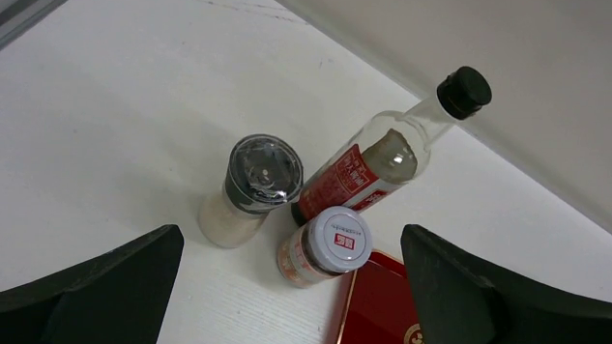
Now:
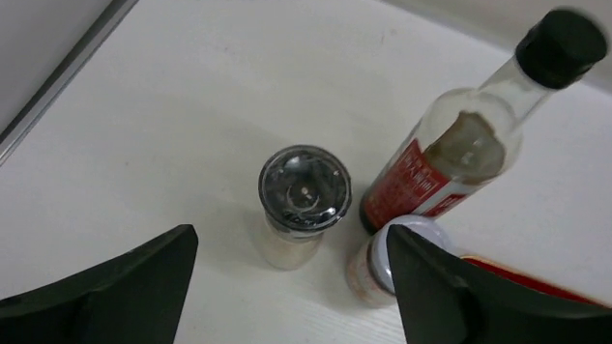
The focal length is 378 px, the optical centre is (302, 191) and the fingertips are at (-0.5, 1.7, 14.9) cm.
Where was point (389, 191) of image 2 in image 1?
[325, 186]
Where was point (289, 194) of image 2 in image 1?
[251, 173]
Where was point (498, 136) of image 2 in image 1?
[413, 151]
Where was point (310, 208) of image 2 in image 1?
[269, 186]
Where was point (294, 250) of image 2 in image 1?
[239, 228]
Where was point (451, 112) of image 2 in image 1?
[383, 127]
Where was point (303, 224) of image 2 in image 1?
[264, 198]
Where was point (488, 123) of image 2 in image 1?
[407, 140]
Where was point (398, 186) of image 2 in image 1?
[335, 182]
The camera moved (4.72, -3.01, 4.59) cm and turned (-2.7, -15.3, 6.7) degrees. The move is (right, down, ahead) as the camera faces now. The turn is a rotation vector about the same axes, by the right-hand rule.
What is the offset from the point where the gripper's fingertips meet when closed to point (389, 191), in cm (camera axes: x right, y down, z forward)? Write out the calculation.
In image 1: (325, 186)
Lens distortion: small
With the camera's turn undone = (325, 186) rotated by (2.7, 15.3, -6.7) degrees = (429, 158)
Disparity in x = 429 − 389 = 40 px
Pixels from centre = 429 − 302 = 127 px
Depth = (focal length × move right − pixels from centre × move ahead) ÷ disparity = (378 × 4.72 − 127 × 4.59) ÷ 40 = (1784.16 − 582.93) ÷ 40 = 1201.23 ÷ 40 = 30.0 cm
Right of the camera = (x − centre x) × depth ÷ focal length = (389 − 302) × 30.0 ÷ 378 = 6.9 cm
Down from the camera = (y − centre y) × depth ÷ focal length = (191 − 191) × 30.0 ÷ 378 = 0.0 cm
From the fingertips = (right, down, depth) − fingertips = (6.9, 0.0, 30.0) − (-0.5, 1.7, 14.9) = (7.4, -1.7, 15.1) cm
Is that point where the fingertips would close? no
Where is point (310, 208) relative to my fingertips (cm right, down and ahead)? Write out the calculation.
In image 1: (269, 186)
Lens distortion: small
With the camera's turn undone = (269, 186) rotated by (2.7, 15.3, -6.7) degrees = (369, 166)
Disparity in x = 369 − 310 = 59 px
Pixels from centre = 369 − 302 = 67 px
Depth = (focal length × move right − pixels from centre × move ahead) ÷ disparity = (378 × 4.72 − 67 × 4.59) ÷ 59 = (1784.16 − 307.53) ÷ 59 = 1476.63 ÷ 59 = 25.0 cm
Right of the camera = (x − centre x) × depth ÷ focal length = (310 − 302) × 25.0 ÷ 378 = 0.5 cm
Down from the camera = (y − centre y) × depth ÷ focal length = (208 − 191) × 25.0 ÷ 378 = 1.1 cm
From the fingertips = (right, down, depth) − fingertips = (0.5, 1.1, 25.0) − (-0.5, 1.7, 14.9) = (1.0, -0.6, 10.1) cm
Is that point where the fingertips would close? no
